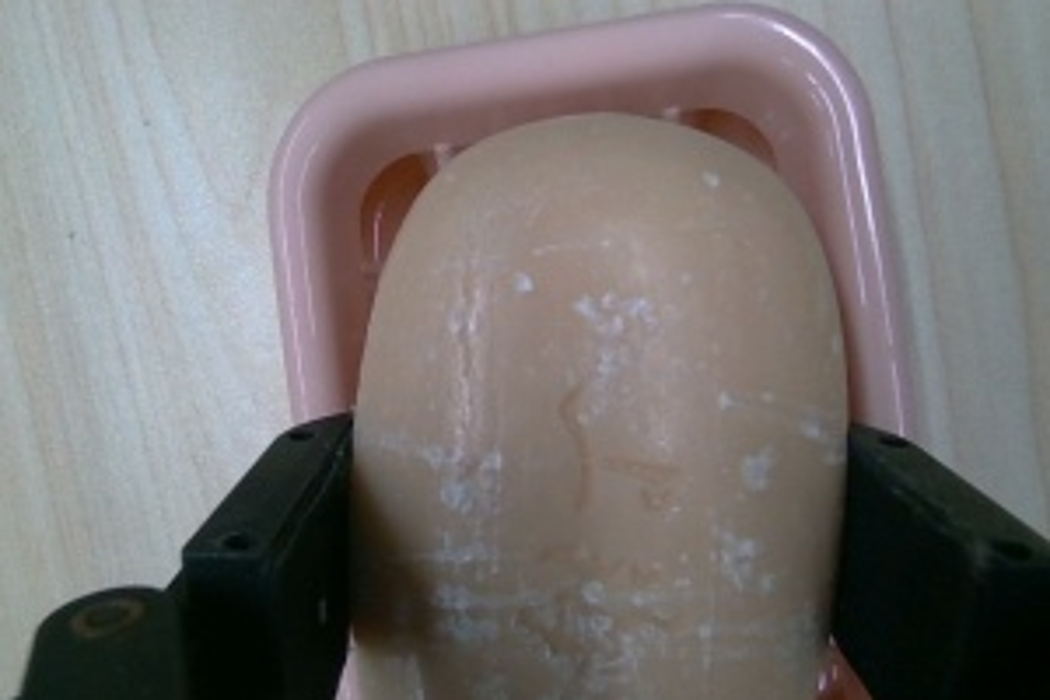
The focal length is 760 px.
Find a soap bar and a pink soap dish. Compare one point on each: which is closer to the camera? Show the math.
Soap bar: pixel (600, 467), depth ≈ 6.8 cm
Pink soap dish: pixel (729, 68), depth ≈ 10.3 cm
Compare the depths: 6.8 < 10.3
Answer: soap bar
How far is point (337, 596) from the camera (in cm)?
7.8
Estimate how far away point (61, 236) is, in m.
0.14
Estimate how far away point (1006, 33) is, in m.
0.13
